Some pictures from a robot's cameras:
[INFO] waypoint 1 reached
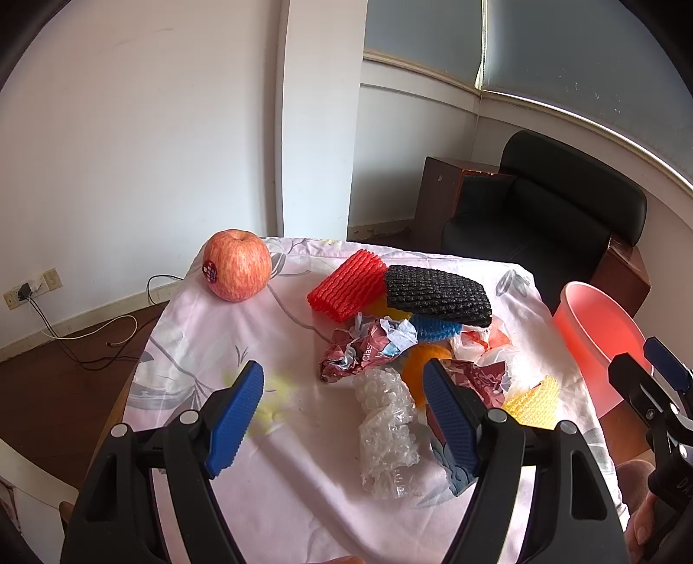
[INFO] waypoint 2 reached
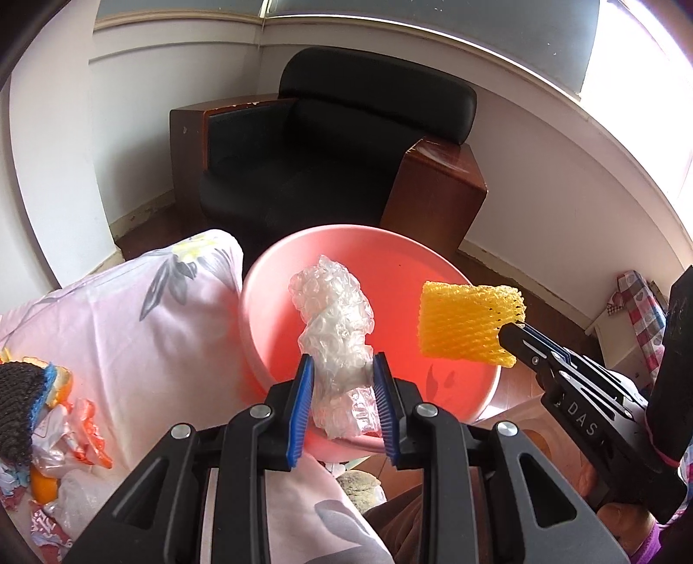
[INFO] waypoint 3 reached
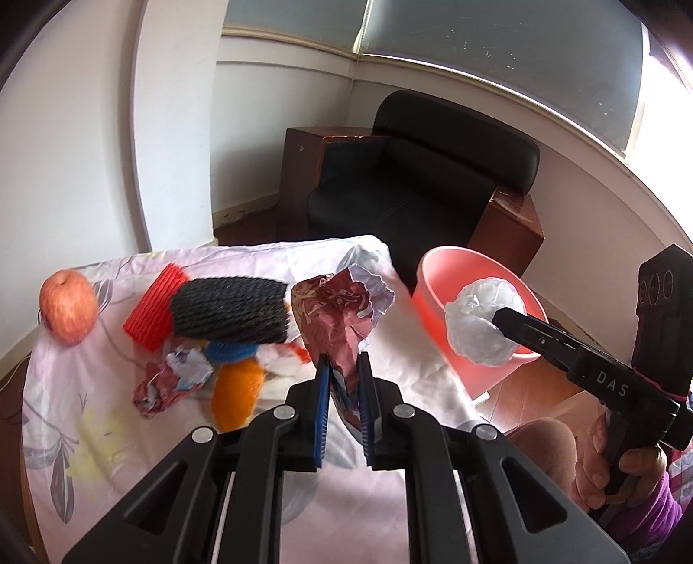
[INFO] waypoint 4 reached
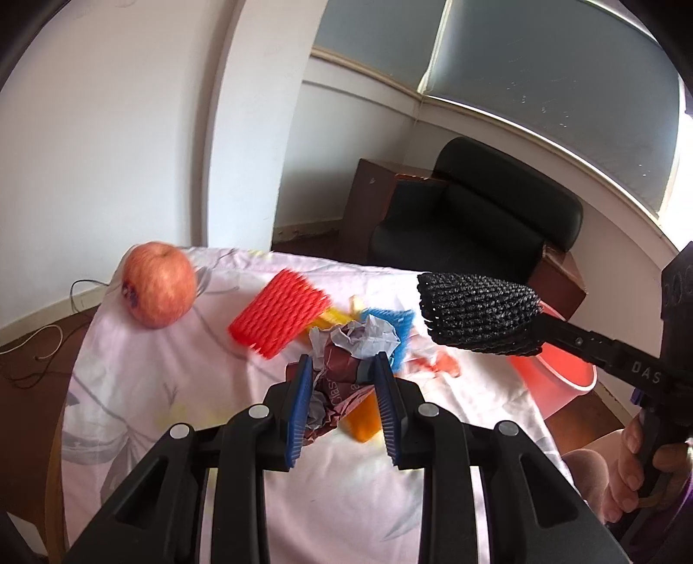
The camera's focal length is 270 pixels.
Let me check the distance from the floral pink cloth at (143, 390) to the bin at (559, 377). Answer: 449 mm.
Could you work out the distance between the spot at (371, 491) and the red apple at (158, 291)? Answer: 238 mm.
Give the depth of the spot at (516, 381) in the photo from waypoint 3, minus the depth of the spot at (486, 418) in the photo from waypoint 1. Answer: 784 mm.
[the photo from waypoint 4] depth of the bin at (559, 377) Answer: 246 mm.
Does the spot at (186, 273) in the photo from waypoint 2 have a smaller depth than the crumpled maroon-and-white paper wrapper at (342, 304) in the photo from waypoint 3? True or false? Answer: False.
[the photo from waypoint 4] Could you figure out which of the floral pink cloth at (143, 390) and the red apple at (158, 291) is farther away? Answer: The red apple.
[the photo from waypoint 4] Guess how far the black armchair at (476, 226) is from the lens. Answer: 1085 mm.
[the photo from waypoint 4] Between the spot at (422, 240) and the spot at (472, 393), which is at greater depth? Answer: The spot at (422, 240).
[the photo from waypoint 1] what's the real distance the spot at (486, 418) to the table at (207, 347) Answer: 246 mm.
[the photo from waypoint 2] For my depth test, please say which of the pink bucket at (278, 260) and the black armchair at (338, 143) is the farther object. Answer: The black armchair.
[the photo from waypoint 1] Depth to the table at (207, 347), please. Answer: 236 mm.
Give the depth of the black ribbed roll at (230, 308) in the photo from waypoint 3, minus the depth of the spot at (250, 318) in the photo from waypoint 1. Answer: -82 mm.
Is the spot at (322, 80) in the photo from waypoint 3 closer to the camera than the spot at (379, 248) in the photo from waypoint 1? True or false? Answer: False.
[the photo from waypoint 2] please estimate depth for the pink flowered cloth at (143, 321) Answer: 185 mm.
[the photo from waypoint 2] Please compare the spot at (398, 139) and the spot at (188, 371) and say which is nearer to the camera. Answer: The spot at (188, 371).
